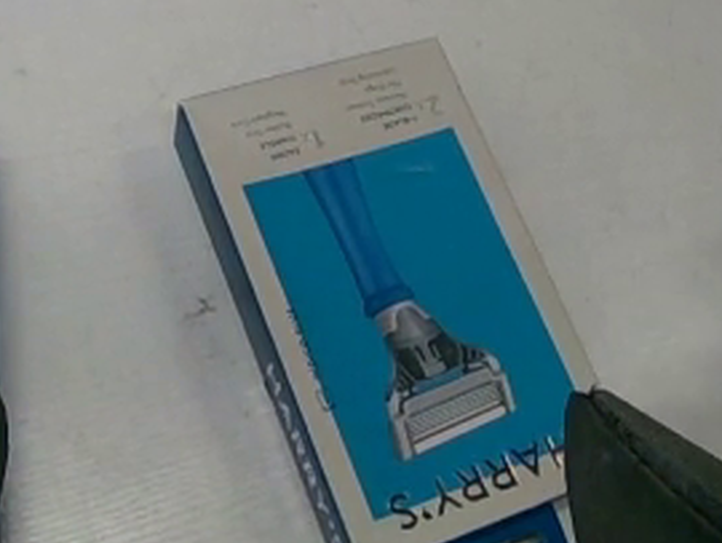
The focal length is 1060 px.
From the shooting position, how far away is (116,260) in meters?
0.41

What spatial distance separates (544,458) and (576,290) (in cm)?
9.3

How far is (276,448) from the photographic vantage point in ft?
1.29

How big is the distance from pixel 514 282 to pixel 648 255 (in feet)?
0.29

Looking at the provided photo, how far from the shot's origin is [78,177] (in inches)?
16.32

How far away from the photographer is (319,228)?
0.39m

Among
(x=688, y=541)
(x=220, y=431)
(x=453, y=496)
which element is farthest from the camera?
(x=220, y=431)

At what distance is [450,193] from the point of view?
16.14 inches

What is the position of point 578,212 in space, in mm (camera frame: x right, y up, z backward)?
(94, 25, -460)

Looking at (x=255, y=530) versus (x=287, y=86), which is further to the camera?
(x=287, y=86)

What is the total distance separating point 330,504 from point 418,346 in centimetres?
6.6

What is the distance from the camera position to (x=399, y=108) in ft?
1.38

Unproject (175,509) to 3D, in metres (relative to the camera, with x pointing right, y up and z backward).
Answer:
(-0.067, -0.086, -0.378)

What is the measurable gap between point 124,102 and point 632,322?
0.23 metres

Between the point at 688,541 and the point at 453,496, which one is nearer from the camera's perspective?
the point at 688,541

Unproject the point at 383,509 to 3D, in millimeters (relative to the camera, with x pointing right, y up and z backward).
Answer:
(8, -81, -359)

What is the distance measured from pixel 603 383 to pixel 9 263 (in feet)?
0.79

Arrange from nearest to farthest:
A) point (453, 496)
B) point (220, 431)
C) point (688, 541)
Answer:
point (688, 541)
point (453, 496)
point (220, 431)

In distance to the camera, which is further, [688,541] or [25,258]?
[25,258]

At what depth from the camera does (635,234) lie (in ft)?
1.52

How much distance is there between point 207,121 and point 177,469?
13.0cm

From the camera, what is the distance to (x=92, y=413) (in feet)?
1.26

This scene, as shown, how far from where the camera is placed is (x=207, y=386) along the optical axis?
396 millimetres
